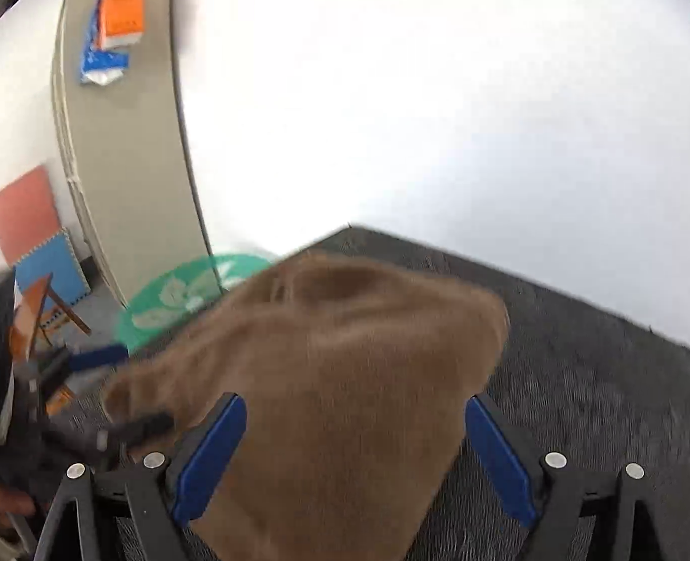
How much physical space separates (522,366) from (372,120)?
0.438 meters

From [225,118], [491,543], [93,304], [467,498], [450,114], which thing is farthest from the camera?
[93,304]

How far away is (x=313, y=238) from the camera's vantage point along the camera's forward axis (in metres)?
0.698

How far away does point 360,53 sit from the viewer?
0.424 m

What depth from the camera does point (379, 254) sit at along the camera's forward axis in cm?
52.9

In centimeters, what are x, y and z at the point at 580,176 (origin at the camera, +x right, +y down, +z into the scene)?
(32.3, -15.3, 32.4)

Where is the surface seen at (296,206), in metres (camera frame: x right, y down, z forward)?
(-0.109, -0.167, 0.682)

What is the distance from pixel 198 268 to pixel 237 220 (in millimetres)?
199

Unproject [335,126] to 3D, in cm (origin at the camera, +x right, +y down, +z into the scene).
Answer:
(-1.9, -28.7, 52.9)

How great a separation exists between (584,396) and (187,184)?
123.3 cm

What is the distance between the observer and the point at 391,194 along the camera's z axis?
0.531m

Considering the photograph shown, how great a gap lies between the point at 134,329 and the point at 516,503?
884 mm

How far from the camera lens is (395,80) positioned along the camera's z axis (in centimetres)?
42.0

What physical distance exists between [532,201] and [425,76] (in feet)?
0.812

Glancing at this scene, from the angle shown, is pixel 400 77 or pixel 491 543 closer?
pixel 491 543

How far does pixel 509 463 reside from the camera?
0.217 feet

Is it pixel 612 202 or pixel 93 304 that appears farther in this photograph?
pixel 93 304

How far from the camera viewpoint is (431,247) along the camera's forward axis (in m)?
0.537

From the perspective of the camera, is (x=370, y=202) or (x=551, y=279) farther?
(x=370, y=202)

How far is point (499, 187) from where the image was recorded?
412mm

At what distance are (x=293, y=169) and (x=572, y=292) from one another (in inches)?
23.12

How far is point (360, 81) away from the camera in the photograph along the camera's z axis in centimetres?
45.4

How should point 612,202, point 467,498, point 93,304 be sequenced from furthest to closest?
1. point 93,304
2. point 612,202
3. point 467,498
